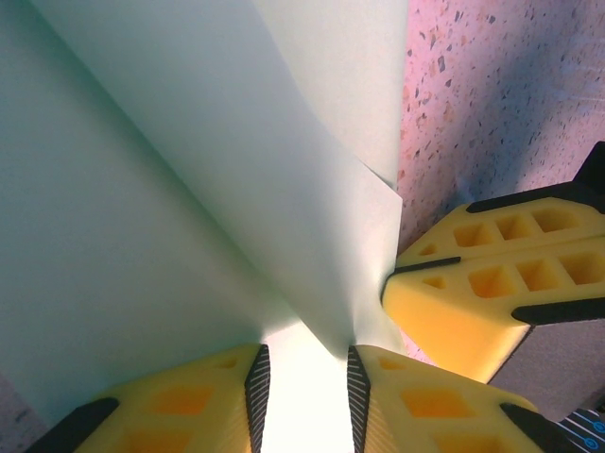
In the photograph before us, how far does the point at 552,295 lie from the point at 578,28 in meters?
0.141

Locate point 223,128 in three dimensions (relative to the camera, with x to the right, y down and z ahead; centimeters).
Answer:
(-1.3, -1.6, 5.9)

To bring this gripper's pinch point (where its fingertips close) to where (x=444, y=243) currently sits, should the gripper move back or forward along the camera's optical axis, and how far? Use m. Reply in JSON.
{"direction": "forward", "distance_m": 0.022}

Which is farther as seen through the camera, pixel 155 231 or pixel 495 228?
pixel 495 228

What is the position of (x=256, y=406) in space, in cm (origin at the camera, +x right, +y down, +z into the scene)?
(-1.0, 4.0, 8.1)

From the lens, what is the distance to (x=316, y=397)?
0.119 m

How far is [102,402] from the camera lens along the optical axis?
2.40 inches

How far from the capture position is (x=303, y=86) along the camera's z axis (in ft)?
0.224

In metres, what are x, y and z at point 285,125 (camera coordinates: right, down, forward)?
(-0.003, -0.018, 0.067)

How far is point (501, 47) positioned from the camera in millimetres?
122

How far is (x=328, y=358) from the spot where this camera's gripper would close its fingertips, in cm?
2.5

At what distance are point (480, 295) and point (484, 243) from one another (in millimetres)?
17

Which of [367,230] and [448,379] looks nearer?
[448,379]

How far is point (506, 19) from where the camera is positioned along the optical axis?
118mm

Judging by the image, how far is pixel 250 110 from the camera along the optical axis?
0.062m

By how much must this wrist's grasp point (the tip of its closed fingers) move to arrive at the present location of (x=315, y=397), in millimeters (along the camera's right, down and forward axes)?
(3, 22, 26)

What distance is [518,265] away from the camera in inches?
4.01

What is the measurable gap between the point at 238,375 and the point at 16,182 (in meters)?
0.049

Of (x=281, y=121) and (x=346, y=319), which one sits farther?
(x=346, y=319)

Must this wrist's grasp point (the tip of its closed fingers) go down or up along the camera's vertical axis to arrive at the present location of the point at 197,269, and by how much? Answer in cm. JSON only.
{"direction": "up", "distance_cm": 2.6}

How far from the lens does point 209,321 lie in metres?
0.078

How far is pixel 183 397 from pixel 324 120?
0.195 feet

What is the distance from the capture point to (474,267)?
105mm

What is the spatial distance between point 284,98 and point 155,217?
3.1 centimetres

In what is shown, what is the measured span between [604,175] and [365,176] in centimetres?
10.2
